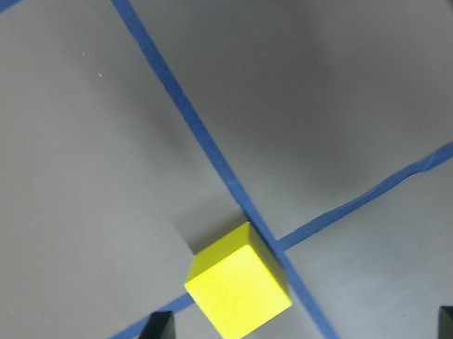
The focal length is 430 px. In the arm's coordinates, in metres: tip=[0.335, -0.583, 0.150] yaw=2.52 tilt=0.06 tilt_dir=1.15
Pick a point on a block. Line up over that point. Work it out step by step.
Block: at (240, 282)
Where the gripper would land: (284, 208)
Offset right in the picture ≈ -0.030 m
Offset up in the picture ≈ -0.040 m
Picture right, in the arm's axes = (cos(yaw), sin(yaw)) = (cos(2.52), sin(2.52)) = (-0.813, 0.582)
Picture up, in the arm's axes = (-sin(yaw), cos(yaw)) = (-0.582, -0.813)
Move = offset right × picture right + offset up × picture up = -0.030 × (-0.813, 0.582) + (-0.040) × (-0.582, -0.813) = (0.048, 0.015) m
Target = tip + move = (0.335, -0.583) + (0.048, 0.015) = (0.383, -0.568) m
Length of the move = √(0.048² + 0.015²) = 0.050 m
Lined up before moving (within 0.02 m)? 0.050 ≥ 0.02, so no
